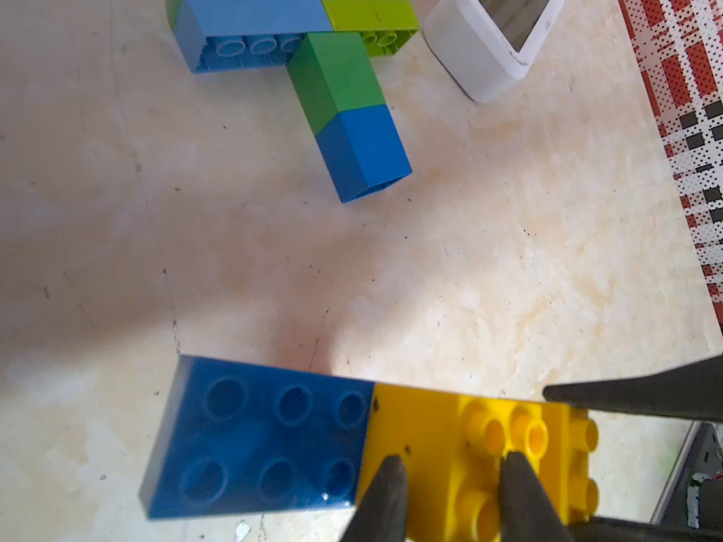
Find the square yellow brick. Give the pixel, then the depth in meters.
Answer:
[415,427], 0.102 meters

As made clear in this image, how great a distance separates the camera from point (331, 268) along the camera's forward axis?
0.230 meters

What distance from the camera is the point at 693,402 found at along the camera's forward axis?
3.78 inches

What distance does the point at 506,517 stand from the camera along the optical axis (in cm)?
7.7

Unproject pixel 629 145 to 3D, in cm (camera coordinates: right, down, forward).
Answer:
(32.4, -14.3, 42.8)

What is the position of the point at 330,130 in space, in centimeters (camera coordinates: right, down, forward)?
(-1.5, -7.0, 22.0)

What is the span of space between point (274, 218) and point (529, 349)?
0.206m

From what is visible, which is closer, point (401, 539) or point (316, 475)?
point (401, 539)

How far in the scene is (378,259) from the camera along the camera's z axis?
0.801 feet

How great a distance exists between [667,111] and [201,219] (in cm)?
62.5

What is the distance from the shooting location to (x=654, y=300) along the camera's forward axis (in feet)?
1.332

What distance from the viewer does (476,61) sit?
10.65 inches

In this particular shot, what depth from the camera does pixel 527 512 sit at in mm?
72

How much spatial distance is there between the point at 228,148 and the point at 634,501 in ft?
1.384

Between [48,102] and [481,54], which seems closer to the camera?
[48,102]

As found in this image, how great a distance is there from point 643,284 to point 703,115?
27.7cm

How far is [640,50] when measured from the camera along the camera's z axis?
50.6 centimetres

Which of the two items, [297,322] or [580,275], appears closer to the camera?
[297,322]
